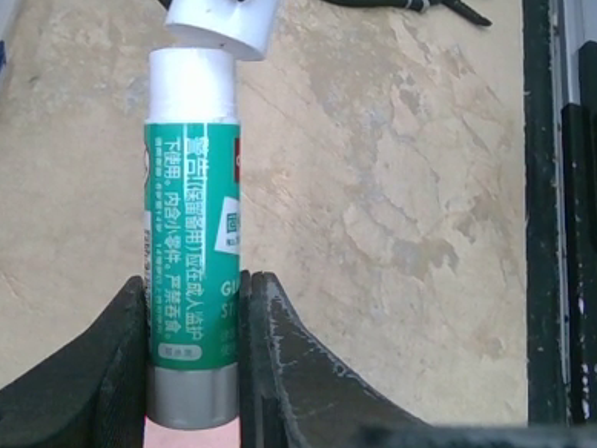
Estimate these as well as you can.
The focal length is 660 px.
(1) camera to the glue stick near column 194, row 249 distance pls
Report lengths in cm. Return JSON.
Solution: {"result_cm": 12.4}
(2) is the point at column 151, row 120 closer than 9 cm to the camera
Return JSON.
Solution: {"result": false}
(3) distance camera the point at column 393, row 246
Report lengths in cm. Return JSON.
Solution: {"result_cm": 43.6}
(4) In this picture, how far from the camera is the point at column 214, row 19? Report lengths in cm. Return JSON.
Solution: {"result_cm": 11.7}
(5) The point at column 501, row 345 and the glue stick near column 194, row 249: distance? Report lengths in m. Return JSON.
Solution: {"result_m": 0.349}
